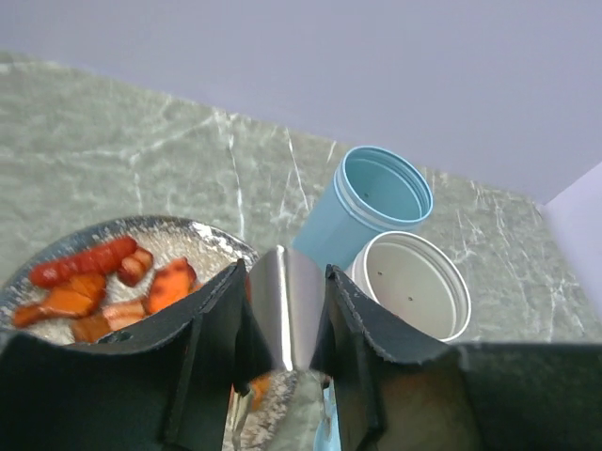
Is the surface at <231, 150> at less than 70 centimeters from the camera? Yes.
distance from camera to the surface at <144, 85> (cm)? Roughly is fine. ~56 centimeters.
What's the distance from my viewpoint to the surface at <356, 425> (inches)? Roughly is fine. ~3 inches.
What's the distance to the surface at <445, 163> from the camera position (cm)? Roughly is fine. ~72 centimeters.
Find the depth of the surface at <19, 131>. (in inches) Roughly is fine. ~17 inches.
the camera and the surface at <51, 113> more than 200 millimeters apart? Yes.
